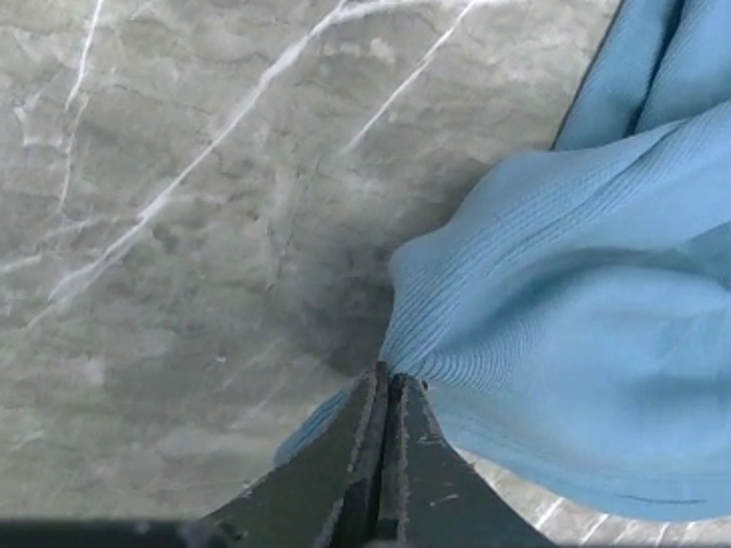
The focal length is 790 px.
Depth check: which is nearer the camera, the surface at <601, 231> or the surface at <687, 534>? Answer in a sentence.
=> That would be the surface at <601, 231>.
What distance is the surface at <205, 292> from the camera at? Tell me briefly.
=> Depth: 0.223 meters.
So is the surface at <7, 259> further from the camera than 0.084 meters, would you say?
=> yep
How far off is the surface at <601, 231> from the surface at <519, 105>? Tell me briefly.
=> Roughly 0.048 meters.
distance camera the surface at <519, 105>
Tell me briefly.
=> Looks like 0.248 meters.
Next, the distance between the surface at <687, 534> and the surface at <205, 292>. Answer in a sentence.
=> It comes to 0.264 meters.
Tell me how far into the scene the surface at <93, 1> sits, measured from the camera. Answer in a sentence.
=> It's about 0.191 meters away.
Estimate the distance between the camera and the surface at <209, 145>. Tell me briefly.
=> 0.212 meters or so.
